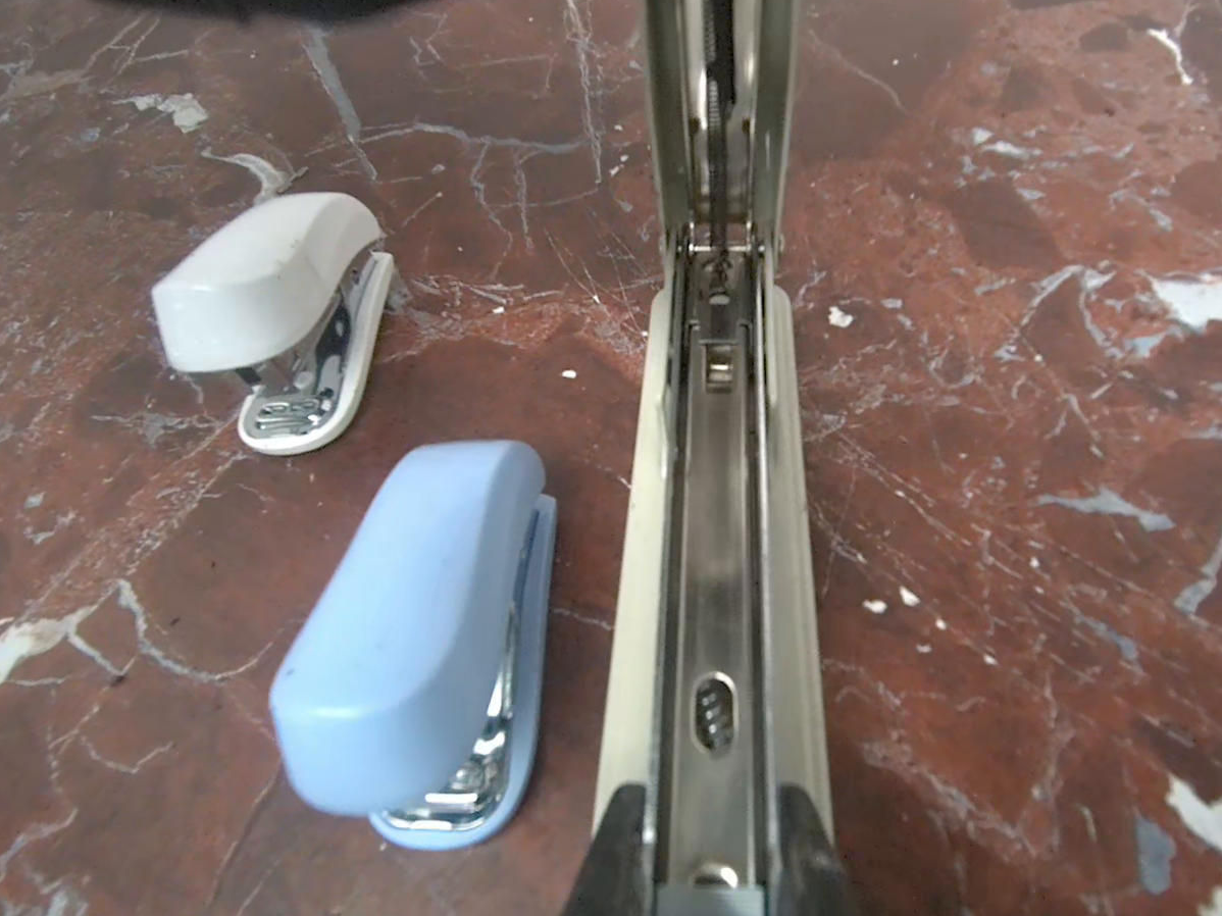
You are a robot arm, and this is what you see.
(1) If one arm comes in from the left edge of the photo and another from the right, which arm is farther from the small white stapler at (272,302), left or right?
A: right
B: left
Solution: A
(2) Which half of the photo should I crop off to remove the small blue stapler at (409,680), right or left?
A: right
B: left
Solution: B
(3) Suppose the gripper picks items starting from the bottom of the frame and working up. Which of the small white stapler at (272,302) or the small blue stapler at (409,680) does it pick second?
A: the small white stapler
B: the small blue stapler
Solution: A
